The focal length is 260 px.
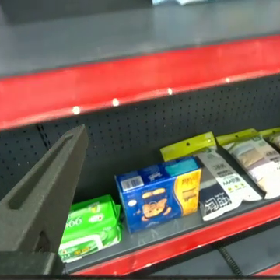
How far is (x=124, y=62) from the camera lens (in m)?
0.239

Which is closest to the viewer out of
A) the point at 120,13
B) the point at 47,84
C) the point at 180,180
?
the point at 47,84

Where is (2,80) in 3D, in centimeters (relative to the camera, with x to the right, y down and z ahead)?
(-11.4, -5.0, 22.6)

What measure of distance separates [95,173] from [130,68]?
1.640 feet

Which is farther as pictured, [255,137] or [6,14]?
[255,137]

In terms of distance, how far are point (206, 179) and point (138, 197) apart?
0.199 meters

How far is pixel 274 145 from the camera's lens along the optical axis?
695 mm

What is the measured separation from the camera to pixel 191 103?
0.648m

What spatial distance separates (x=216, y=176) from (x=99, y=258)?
31.4cm

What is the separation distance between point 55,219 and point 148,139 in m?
0.586

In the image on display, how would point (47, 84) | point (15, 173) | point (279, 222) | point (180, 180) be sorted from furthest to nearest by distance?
point (279, 222) → point (15, 173) → point (180, 180) → point (47, 84)

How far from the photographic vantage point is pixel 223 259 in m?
0.856

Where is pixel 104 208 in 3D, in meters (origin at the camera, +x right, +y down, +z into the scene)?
(-0.065, 0.131, 0.489)

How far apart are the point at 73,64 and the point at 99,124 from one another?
1.275 feet

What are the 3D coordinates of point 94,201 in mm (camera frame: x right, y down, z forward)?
(-87, 120, 508)

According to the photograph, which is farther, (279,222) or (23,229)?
(279,222)

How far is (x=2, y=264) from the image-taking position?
0.216ft

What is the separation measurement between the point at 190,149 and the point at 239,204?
199 mm

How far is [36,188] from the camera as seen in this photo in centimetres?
9.4

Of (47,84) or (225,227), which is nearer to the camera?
(47,84)

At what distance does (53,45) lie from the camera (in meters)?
0.264

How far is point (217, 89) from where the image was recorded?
0.640 metres

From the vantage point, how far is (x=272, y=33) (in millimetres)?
261
